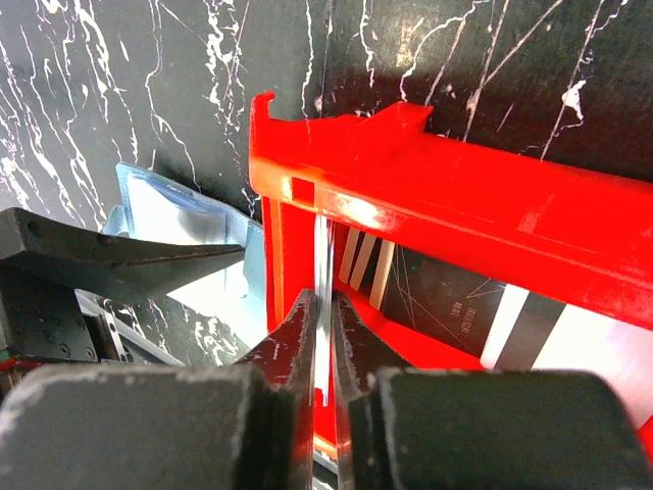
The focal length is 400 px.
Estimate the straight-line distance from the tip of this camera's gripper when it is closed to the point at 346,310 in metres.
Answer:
0.03

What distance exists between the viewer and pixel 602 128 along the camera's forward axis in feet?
0.41

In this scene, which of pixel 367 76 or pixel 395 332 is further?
pixel 395 332

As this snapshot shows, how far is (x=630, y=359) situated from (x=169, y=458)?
0.569 feet

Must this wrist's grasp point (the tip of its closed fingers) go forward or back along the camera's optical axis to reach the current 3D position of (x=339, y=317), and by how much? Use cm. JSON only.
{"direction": "back", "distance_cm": 3.4}

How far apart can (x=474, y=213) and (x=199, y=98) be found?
0.571 feet

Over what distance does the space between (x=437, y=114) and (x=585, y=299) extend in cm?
9.6

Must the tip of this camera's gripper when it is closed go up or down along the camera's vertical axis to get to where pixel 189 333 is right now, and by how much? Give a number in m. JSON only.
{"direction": "down", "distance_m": 0.056}

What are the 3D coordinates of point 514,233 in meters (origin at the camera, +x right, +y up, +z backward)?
(0.037, 0.003, -0.080)

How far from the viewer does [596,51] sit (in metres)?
0.12

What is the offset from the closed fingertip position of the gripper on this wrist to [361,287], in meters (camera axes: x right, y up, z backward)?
(0.018, -0.001, -0.061)

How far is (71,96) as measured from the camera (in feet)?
0.89

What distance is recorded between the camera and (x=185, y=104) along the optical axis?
0.713 feet

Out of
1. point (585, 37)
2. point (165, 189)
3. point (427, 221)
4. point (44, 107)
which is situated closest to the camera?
point (427, 221)

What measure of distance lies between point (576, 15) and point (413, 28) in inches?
1.97

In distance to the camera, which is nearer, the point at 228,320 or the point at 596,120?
the point at 596,120

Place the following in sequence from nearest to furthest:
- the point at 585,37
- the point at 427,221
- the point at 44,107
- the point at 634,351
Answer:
the point at 427,221, the point at 585,37, the point at 634,351, the point at 44,107

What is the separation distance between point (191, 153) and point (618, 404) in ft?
0.78

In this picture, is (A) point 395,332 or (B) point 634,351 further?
(A) point 395,332

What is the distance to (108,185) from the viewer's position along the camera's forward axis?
0.30 metres

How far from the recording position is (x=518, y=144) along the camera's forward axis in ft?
0.46

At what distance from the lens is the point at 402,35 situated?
143mm

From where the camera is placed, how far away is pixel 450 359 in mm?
191

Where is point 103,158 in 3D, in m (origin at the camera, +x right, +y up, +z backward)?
(-0.165, 0.066, -0.288)

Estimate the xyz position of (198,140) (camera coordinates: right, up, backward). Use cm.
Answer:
(-7.5, 6.2, -22.6)

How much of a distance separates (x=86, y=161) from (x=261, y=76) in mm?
197

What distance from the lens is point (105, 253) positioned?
0.19 m
